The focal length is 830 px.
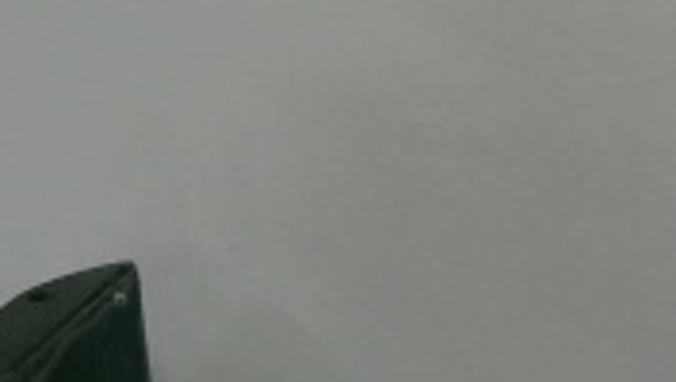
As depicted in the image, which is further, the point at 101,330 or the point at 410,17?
the point at 410,17

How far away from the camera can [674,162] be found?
4.51 inches

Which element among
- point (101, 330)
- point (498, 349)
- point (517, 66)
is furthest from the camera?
point (517, 66)

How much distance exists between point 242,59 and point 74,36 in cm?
2.8

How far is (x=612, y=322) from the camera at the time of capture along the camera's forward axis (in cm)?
10.4

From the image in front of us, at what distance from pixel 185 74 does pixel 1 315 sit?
0.061m

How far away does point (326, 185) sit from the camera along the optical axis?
0.394 ft

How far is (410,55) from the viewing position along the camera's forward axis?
0.426ft

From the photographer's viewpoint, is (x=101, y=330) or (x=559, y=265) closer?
(x=101, y=330)

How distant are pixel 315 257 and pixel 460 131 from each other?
0.028 metres

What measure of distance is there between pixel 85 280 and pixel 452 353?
4.5 cm

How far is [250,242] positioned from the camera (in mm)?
117

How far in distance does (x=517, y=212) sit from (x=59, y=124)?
0.227ft

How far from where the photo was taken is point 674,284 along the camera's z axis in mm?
105

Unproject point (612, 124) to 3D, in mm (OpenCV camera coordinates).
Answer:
(41, -10, 119)

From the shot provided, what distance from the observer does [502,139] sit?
120 mm

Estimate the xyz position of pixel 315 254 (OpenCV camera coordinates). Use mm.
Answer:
(-3, 9, 115)

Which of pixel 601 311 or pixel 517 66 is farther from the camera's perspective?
pixel 517 66

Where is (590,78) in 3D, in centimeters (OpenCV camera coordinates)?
(3.9, -1.7, 12.4)

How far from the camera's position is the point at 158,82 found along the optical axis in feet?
0.436

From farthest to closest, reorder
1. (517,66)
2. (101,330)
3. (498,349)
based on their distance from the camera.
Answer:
(517,66) → (498,349) → (101,330)

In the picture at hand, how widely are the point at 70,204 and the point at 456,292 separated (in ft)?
0.184

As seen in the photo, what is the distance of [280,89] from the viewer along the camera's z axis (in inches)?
5.11
